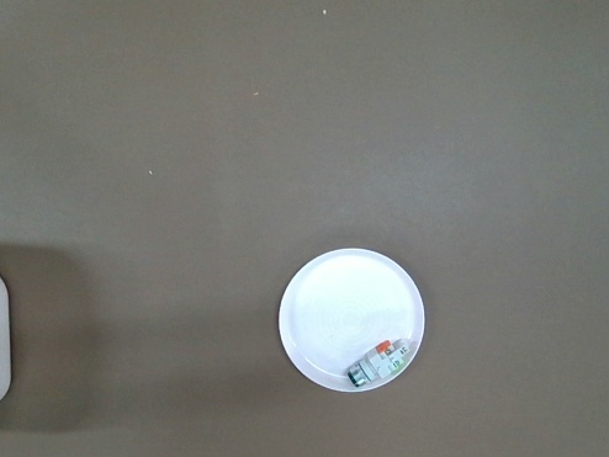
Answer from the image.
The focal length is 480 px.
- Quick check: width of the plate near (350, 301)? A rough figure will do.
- roughly 7 in
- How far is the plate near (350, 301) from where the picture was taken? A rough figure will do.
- The camera is 24 in from the plate near (350, 301).
